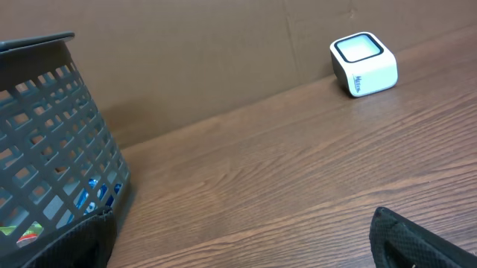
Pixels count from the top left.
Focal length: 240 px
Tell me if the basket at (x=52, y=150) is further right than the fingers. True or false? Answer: False.
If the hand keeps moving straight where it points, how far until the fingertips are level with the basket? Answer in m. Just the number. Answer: 0.169
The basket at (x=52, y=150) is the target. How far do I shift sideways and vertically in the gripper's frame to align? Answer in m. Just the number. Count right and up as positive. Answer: [-0.215, -0.065]
